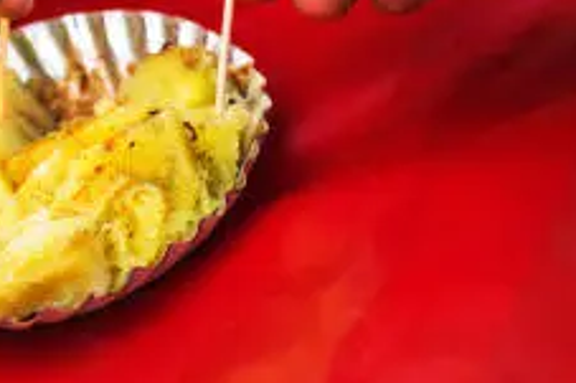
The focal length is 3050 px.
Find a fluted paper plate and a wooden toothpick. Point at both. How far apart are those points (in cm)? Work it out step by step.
Fluted paper plate: at (107, 72), depth: about 87.3 cm
Wooden toothpick: at (224, 36), depth: about 82.1 cm
Offset across the image: about 3.4 cm
Depth offset = 87.3 - 82.1 = 5.2 cm
Distance = sqrt(offset across the image^2 + depth offset^2) = sqrt(3.4^2 + 5.2^2) = 6.2 cm
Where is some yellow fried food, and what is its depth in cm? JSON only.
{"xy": [3, 186], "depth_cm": 81.5}
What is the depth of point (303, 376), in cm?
75.4
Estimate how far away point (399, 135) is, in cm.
82.6
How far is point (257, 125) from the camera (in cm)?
82.7
